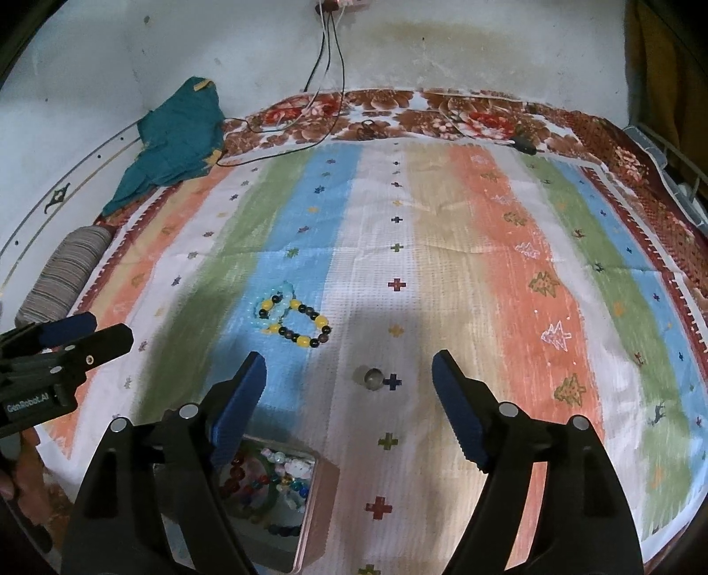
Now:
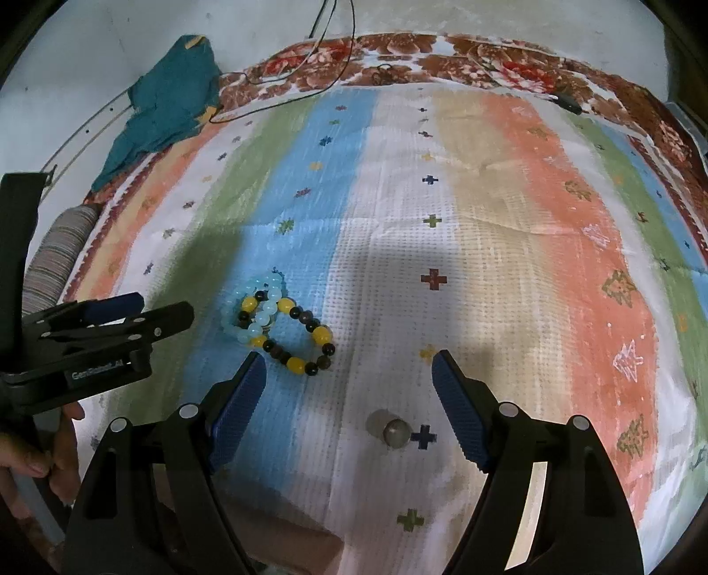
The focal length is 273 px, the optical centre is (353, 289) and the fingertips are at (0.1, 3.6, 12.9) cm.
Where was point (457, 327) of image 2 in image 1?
[413, 314]
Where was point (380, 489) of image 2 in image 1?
[365, 420]
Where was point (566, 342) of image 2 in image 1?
[495, 321]
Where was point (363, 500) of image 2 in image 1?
[353, 430]
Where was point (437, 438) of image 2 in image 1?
[403, 383]
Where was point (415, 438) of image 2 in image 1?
[386, 383]
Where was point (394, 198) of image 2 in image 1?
[371, 233]
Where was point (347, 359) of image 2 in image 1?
[338, 336]
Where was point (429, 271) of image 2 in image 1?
[394, 279]
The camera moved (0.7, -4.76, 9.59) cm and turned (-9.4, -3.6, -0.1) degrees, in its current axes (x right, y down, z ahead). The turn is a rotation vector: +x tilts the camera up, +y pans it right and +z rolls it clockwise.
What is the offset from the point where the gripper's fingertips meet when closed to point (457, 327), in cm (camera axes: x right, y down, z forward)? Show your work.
In image 1: (413, 314)
Lens distortion: small
Without the rotation = (413, 314) rotated by (9.4, 3.6, 0.1) degrees = (431, 269)
Shift in y = 269 - 327 = -58 px
Pixels from centre = 269 - 289 = -20 px
Depth = (focal length * move down - pixels from centre * move ahead) / shift = (273 * (-4.76) - (-20) * 9.59) / (-58) = (-1299.48 - (-191.8)) / (-58) = -1107.68 / (-58) = 19.1 cm
Right of the camera ~ 7.7 cm
Down from the camera ~ 2.8 cm
From the fingertips = (right, down, depth) - fingertips = (7.7, 2.8, 19.1) - (0.1, 3.6, 12.9) = (7.6, -0.8, 6.2) cm
Is that point where the fingertips would close? no
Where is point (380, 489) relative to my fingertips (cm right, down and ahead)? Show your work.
In image 1: (365, 420)
Lens distortion: too large to triangulate
Depth by eye ~ 13.6 cm
Right of the camera ~ 1.7 cm
Down from the camera ~ 12.5 cm
From the fingertips = (right, down, depth) - fingertips = (1.7, 12.5, 13.6) - (0.1, 3.6, 12.9) = (1.6, 8.9, 0.7) cm
Is that point where the fingertips would close? no
